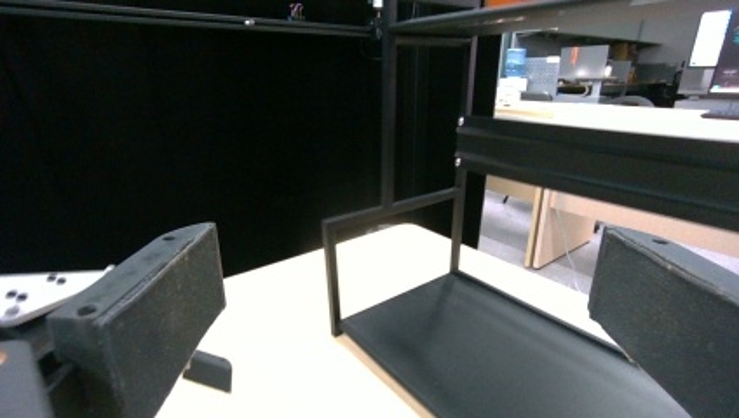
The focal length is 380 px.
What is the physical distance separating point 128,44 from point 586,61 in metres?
5.92

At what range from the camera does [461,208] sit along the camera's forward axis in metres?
0.45

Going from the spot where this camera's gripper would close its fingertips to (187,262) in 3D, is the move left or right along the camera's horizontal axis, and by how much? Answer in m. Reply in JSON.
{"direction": "left", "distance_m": 0.047}

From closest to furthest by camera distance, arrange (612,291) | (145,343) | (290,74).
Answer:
(145,343) → (612,291) → (290,74)

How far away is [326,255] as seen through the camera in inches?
14.29

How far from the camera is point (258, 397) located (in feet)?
1.03

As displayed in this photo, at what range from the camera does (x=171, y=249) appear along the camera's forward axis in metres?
0.08

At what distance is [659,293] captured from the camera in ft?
0.24

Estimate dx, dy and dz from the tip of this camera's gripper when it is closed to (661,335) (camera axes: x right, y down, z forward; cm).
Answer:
(4.8, 1.8, -3.9)

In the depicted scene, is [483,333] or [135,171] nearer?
[483,333]

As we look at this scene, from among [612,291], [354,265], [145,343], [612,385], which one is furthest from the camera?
[354,265]

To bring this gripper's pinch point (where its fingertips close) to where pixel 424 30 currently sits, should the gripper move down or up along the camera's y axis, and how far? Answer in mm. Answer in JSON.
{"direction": "up", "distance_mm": 165}

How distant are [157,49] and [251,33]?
28.5 centimetres

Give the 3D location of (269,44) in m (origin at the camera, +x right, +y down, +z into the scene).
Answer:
(-0.323, -0.534, 1.225)

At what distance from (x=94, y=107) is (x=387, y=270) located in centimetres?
91.7

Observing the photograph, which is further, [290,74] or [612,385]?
[290,74]

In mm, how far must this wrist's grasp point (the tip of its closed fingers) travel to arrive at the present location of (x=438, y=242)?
489

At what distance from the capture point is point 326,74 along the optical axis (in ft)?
4.53

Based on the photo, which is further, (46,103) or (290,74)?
(290,74)

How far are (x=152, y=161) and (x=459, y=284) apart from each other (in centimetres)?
98.0

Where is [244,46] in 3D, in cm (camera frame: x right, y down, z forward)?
(-38.7, -50.8, 117.7)

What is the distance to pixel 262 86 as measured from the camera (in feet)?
4.04

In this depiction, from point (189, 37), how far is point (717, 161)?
3.944ft

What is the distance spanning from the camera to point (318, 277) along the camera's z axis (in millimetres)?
492

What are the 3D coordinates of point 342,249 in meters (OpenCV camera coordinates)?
(-0.039, 0.062, 0.569)

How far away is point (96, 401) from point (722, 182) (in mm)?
333

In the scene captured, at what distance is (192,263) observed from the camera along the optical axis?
0.264ft
